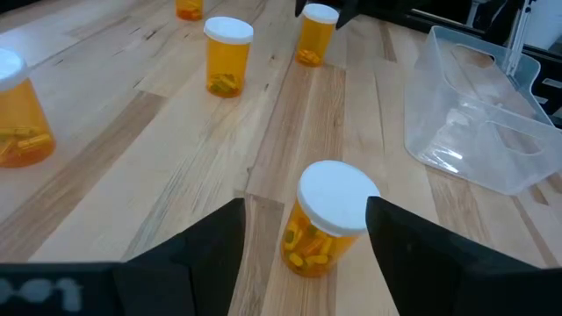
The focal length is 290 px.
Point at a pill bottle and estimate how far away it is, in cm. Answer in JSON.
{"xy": [327, 224], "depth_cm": 14.2}
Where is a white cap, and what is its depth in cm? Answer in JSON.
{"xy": [336, 188], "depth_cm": 15.6}
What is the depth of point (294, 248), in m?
0.17
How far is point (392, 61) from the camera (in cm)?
47.1
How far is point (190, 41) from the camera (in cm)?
37.1
